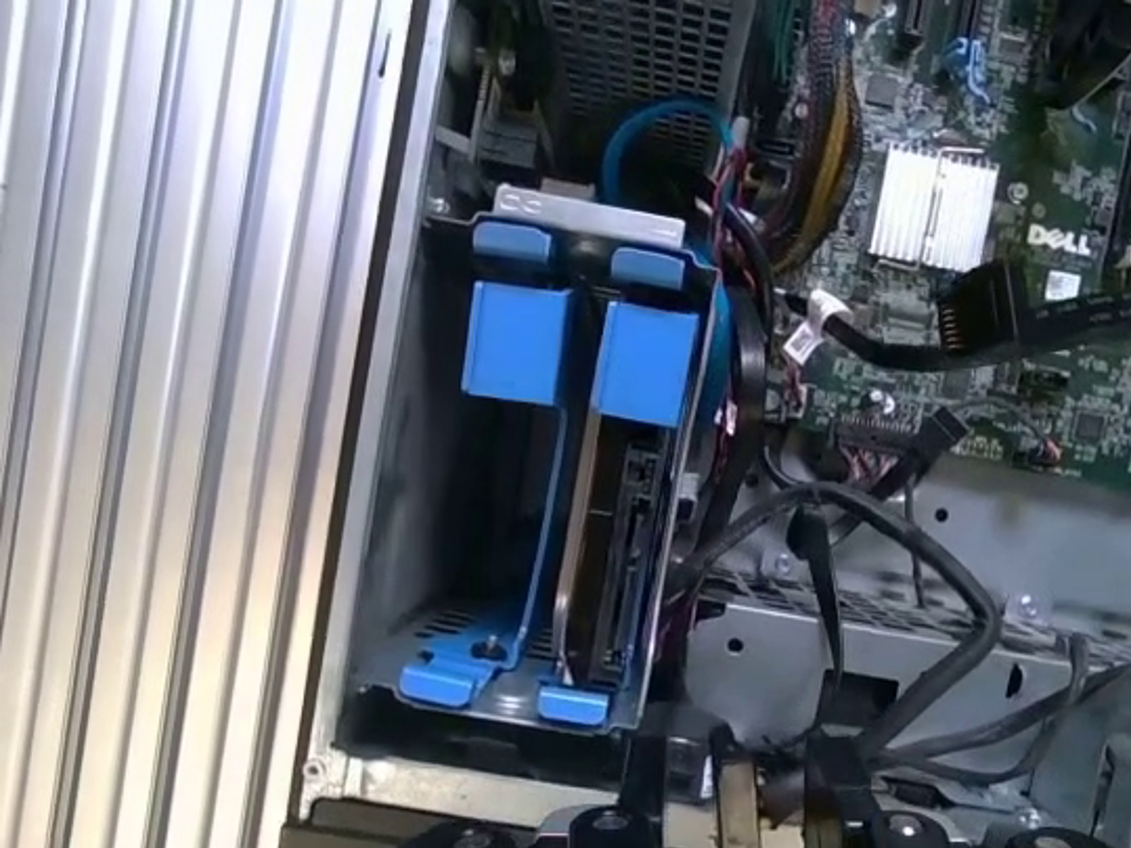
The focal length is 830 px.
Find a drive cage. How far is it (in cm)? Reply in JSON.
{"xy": [549, 206], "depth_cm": 18.8}
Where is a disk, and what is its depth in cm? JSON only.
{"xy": [604, 547], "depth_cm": 19.9}
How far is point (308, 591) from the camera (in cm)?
34.8
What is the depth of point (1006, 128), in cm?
32.2
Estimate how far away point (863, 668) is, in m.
0.26
